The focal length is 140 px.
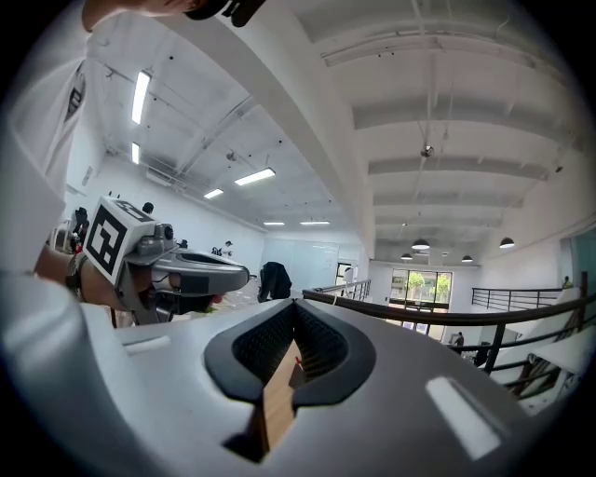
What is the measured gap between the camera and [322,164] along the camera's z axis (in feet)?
3.993

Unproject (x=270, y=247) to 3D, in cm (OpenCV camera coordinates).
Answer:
(-125.3, 55.1, 600.1)

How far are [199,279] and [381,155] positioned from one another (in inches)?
136.86

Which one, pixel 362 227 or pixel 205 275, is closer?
pixel 205 275

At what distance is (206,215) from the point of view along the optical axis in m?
4.996

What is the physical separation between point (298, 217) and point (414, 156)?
4.615m

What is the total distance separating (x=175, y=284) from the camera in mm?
107

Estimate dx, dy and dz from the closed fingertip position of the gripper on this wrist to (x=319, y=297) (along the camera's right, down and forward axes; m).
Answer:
(0.162, 0.425, 0.900)

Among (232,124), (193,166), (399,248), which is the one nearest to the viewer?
(232,124)

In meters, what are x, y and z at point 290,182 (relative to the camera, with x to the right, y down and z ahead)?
(-0.283, -1.594, 4.109)

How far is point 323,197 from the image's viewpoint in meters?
4.713

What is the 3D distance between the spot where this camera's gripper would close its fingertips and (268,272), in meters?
2.327

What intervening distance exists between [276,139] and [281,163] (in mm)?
767

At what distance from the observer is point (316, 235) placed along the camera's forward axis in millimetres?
5652

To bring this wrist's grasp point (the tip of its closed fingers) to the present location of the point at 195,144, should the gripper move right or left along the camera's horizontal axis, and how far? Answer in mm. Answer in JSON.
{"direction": "left", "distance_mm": 2424}

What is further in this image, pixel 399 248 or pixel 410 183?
pixel 399 248

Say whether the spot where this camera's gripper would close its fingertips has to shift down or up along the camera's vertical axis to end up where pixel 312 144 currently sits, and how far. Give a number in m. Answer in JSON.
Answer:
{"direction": "up", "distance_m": 0.773}

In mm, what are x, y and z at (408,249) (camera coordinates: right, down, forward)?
(4753, 637, 5229)

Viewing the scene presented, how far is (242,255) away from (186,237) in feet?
7.957

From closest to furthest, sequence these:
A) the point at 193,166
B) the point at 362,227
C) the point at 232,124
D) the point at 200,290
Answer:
the point at 200,290, the point at 232,124, the point at 362,227, the point at 193,166

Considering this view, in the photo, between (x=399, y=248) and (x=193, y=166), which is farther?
(x=399, y=248)

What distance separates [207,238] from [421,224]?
8085 millimetres

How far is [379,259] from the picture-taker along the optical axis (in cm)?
578.5

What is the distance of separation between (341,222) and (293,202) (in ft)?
6.683

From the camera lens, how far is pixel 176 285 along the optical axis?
0.353 feet

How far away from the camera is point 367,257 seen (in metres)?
5.664

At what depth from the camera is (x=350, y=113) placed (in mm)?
1707
